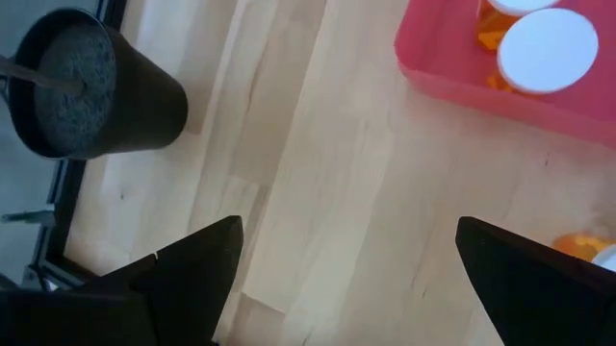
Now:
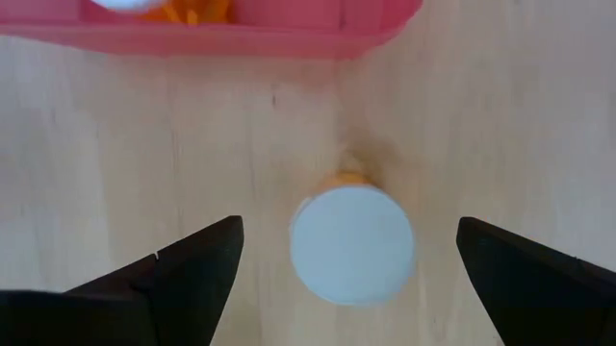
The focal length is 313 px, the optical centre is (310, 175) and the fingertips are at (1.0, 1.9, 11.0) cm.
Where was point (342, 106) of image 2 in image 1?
[604, 184]
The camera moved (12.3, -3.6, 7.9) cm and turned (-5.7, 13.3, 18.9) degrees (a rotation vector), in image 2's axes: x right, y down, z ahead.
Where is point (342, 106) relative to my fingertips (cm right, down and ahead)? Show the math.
Match in image 1: (604, 184)
Lens distortion: small
Corrected for the turn = (604, 184) rotated by (5.7, -13.3, -18.9) degrees = (479, 83)
Shift in x = 479 - 342 = 137 px
Pixels from centre = 479 - 310 = 169 px
Depth = (focal length · move right - pixels from centre · move ahead) / shift = (313 · 12.3 - 169 · 7.9) / 137 = (3849.9 - 1335.1) / 137 = 2514.8 / 137 = 18.4 cm
Right of the camera = (x - centre x) · depth / focal length = (342 - 310) · 18.4 / 313 = 1.9 cm
Down from the camera = (y - centre y) · depth / focal length = (106 - 175) · 18.4 / 313 = -4.1 cm
From the fingertips = (right, down, depth) - fingertips = (1.9, -4.1, 18.4) - (1.0, 1.9, 11.0) = (0.9, -6.0, 7.4) cm
Between the fingers? no
